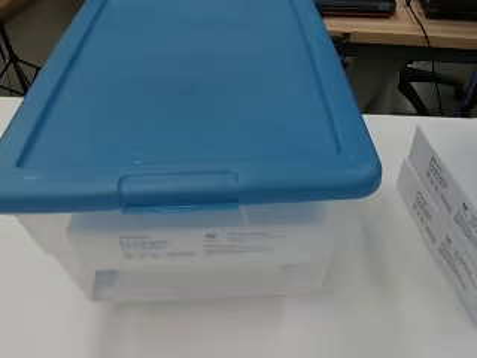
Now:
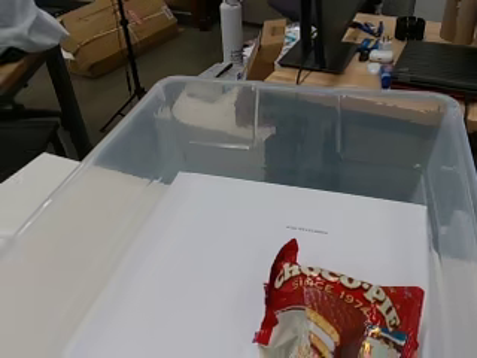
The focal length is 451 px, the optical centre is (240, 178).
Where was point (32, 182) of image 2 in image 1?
out of view
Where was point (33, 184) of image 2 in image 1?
out of view
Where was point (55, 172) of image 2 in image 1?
out of view
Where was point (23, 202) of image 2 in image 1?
out of view
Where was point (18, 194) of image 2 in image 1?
out of view
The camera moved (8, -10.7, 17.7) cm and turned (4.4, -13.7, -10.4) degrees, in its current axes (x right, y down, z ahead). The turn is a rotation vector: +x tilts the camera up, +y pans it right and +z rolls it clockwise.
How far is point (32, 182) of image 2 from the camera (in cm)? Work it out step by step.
Same point in image 1: out of view, so can't triangulate
Depth ~ 68.5 cm
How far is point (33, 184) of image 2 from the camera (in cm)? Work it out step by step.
Same point in image 1: out of view, so can't triangulate
Depth ~ 68.1 cm
